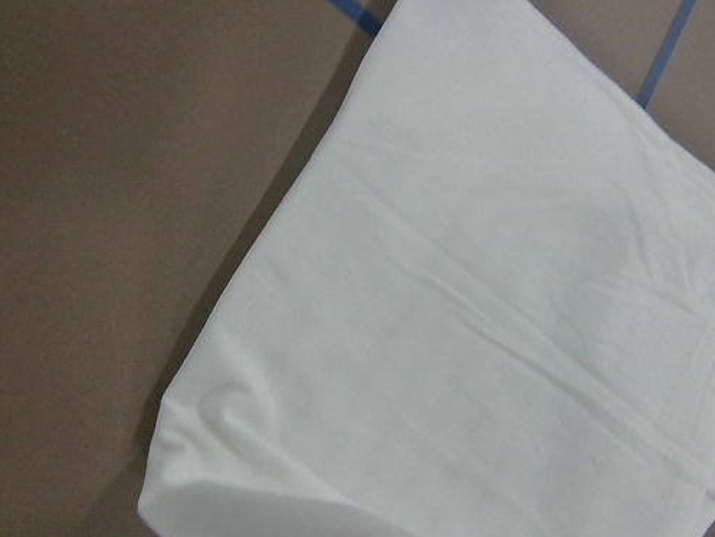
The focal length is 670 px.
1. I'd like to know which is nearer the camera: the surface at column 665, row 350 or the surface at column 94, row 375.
surface at column 94, row 375
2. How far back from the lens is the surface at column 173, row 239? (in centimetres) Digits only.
31
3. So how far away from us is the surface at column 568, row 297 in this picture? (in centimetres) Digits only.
39
